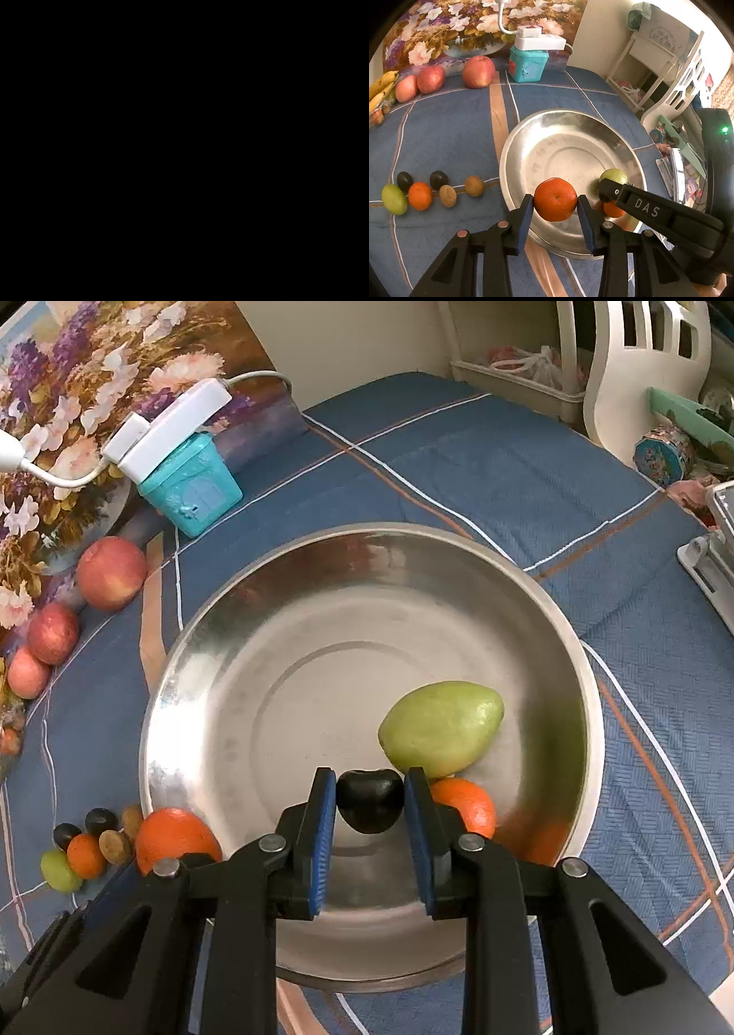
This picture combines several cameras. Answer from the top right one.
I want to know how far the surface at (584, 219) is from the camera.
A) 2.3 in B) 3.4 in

B

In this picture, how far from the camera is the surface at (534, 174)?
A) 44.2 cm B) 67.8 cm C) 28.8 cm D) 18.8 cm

D

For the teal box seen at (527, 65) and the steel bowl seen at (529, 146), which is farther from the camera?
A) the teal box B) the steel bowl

A

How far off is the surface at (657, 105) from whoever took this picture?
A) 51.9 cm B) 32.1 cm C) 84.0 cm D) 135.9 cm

B

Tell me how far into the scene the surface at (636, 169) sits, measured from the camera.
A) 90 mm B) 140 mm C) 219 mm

C

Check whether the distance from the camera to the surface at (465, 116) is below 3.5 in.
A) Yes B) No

B

